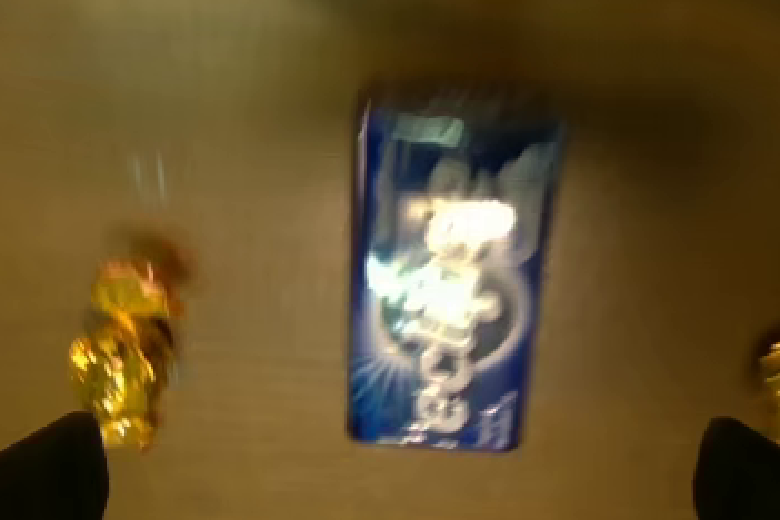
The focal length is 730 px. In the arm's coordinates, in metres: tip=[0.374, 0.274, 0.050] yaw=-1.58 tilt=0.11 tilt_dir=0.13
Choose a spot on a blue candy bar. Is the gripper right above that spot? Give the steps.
Blue candy bar: at (456, 270)
Spot straight below the gripper: (416, 270)
Offset right in the image ≈ 0.008 m
Offset up in the image ≈ 0.000 m
Image right, in the arm's axes = (cos(yaw), sin(yaw)) = (cos(-1.58), sin(-1.58)) = (-0.009, -1.000)
Image up, in the arm's axes = (-sin(yaw), cos(yaw)) = (1.000, -0.009)
Move = offset right * image right + offset up * image up = 0.008 * (-0.009, -1.000) + 0.000 * (1.000, -0.009) = (0.000, -0.008) m
Target = tip + move = (0.374, 0.274) + (0.000, -0.008) = (0.374, 0.266) m
Distance to move = sqrt(0.000^2 + (-0.008)^2) = 0.008 m
Lined up (within 0.02 m)? 0.008 < 0.02, so yes
